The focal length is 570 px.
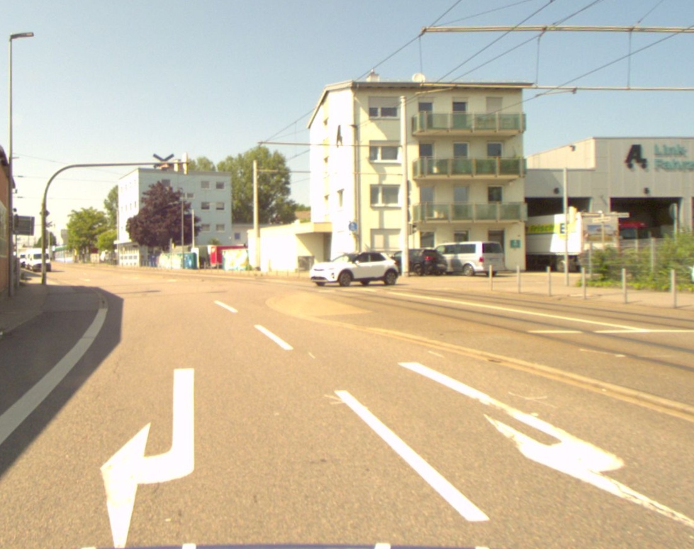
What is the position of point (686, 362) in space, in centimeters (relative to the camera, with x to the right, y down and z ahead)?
(432, 117, 932)

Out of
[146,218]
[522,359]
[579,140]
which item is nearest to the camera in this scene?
[522,359]

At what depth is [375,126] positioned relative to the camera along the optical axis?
122ft

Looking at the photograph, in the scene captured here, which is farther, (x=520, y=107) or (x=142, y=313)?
(x=520, y=107)

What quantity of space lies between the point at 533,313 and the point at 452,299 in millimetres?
4056

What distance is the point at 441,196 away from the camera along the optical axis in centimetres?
3875

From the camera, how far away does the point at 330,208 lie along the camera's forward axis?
42140 mm

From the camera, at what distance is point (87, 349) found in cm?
962

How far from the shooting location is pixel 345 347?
10387mm

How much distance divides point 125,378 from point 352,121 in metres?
31.8

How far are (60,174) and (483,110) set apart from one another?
86.5ft

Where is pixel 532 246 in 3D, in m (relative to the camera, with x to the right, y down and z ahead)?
(11.31, -1.90, 42.52)

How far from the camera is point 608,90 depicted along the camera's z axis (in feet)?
57.5

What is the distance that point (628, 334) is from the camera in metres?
12.0

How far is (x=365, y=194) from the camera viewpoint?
3722 centimetres

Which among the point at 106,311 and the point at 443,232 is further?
the point at 443,232

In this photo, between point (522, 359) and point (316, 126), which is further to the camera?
point (316, 126)

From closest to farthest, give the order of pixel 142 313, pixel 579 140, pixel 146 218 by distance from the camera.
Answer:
pixel 142 313
pixel 579 140
pixel 146 218

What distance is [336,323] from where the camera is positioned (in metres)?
13.4

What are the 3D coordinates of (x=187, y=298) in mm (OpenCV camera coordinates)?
(-5850, 903, 20014)

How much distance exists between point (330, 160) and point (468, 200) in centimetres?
1008

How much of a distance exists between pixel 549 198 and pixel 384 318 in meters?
35.3

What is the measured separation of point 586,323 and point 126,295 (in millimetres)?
15993
